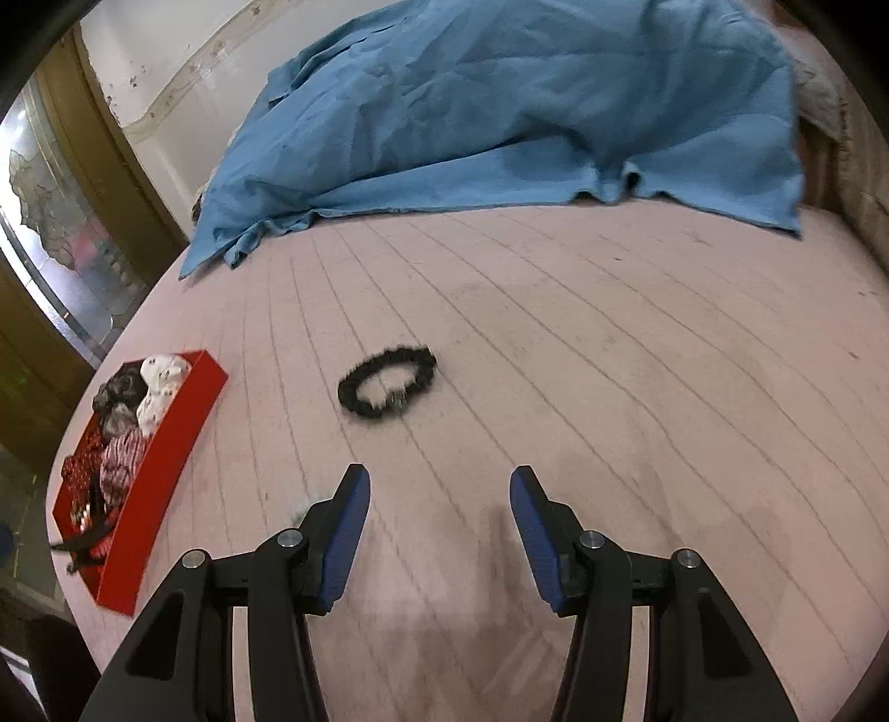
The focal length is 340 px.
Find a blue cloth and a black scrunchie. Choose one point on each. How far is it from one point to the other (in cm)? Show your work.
Blue cloth: pixel (424, 104), depth ≈ 29.1 cm
Black scrunchie: pixel (393, 357), depth ≈ 21.0 cm
Difference in the image plane ≈ 30.1 cm
Depth difference = 29.1 - 21.0 = 8.1 cm
Total distance = √(difference in the image plane² + depth difference²) = √(30.1² + 8.1²) = 31.2 cm
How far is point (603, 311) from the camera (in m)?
0.190
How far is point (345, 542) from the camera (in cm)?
8.7
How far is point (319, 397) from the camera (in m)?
0.215
